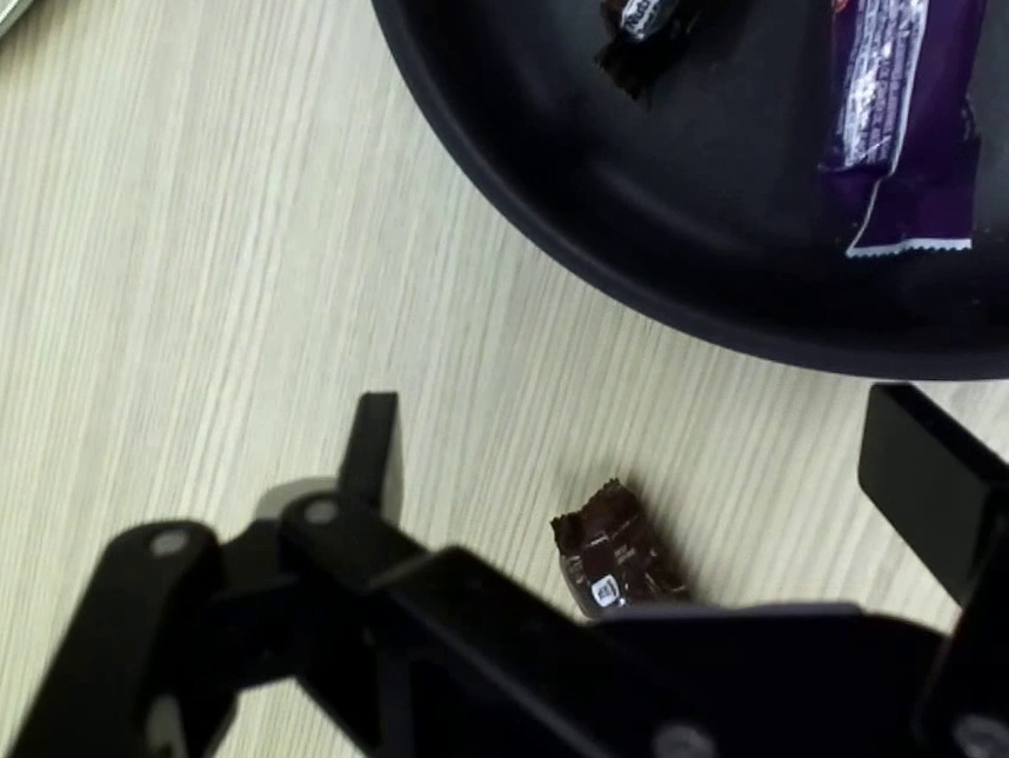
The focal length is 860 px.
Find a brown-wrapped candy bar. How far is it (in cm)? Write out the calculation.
Location: (623, 563)
Endpoints: (569, 588), (662, 535)
Size in pixels = √((662 - 569)² + (588 - 535)²) = 107 px
Real size ≈ 3.4 cm
Depth = focal length × real size / size in pixels = 860 × 3.4 / 107 = 27.3 cm
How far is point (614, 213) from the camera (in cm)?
25.8
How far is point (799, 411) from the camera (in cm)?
26.0
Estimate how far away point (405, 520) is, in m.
0.31
